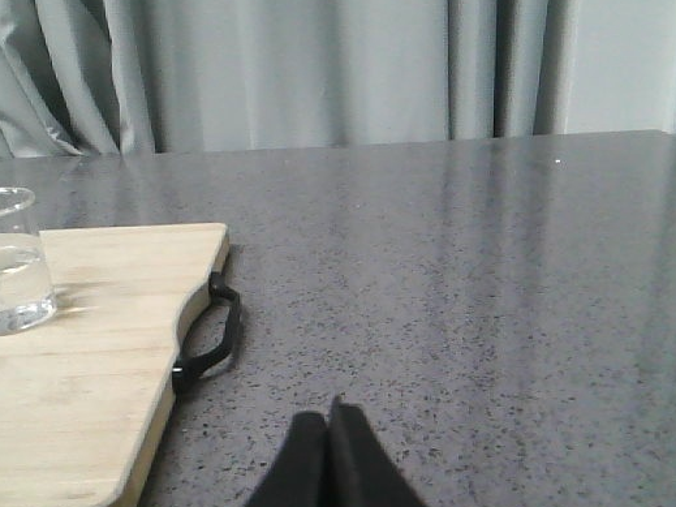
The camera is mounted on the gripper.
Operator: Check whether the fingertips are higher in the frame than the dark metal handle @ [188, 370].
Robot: No.
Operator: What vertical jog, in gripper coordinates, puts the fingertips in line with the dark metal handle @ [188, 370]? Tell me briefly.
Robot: Shift 2.6 in down.
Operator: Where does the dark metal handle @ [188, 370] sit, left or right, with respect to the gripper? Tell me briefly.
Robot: Left, judging by the image.
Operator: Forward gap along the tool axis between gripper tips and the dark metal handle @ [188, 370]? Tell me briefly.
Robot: I'd say 6.1 in.
